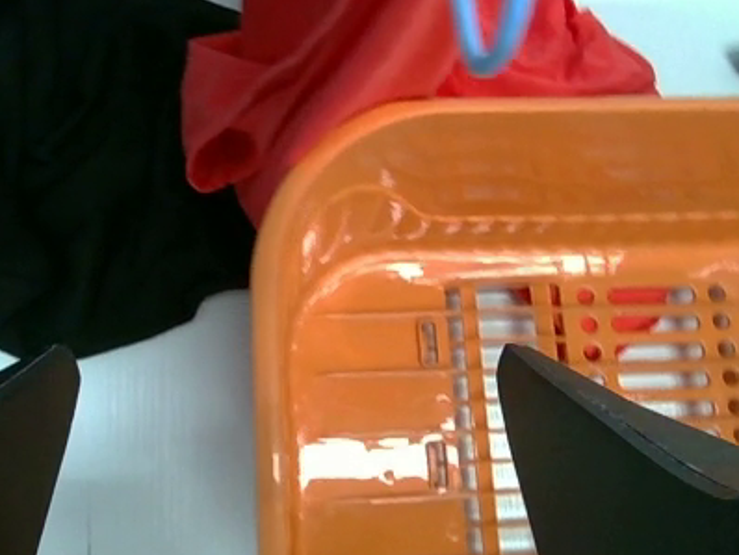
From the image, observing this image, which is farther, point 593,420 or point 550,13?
point 550,13

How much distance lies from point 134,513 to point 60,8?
0.968ft

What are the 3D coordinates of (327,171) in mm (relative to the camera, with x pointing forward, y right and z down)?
(260, -15, -38)

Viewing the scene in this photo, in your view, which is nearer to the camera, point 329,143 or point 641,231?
point 329,143

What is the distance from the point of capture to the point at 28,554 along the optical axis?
0.392 ft

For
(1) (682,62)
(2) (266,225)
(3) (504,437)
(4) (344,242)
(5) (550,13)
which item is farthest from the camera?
(1) (682,62)

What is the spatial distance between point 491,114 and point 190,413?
0.23 m

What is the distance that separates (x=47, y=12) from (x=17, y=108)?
6.5cm

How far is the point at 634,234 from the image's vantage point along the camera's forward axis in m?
0.41

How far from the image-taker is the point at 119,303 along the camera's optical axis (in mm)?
391

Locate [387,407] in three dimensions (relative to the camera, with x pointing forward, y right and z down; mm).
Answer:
(385, 9, 68)

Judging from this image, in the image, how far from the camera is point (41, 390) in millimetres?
126

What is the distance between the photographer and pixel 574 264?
42.0cm

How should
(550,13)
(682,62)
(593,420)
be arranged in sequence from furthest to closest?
1. (682,62)
2. (550,13)
3. (593,420)

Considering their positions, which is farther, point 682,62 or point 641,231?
point 682,62

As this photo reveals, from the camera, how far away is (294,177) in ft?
0.83

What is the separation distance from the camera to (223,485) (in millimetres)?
383

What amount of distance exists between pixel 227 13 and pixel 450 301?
0.718 ft

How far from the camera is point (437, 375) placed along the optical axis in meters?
0.39

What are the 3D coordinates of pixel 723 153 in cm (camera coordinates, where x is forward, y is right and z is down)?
(32.4, 14.9, -5.3)

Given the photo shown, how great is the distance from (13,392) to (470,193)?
26.0 cm

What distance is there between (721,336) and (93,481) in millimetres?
354

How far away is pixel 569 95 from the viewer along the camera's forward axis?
1.302ft
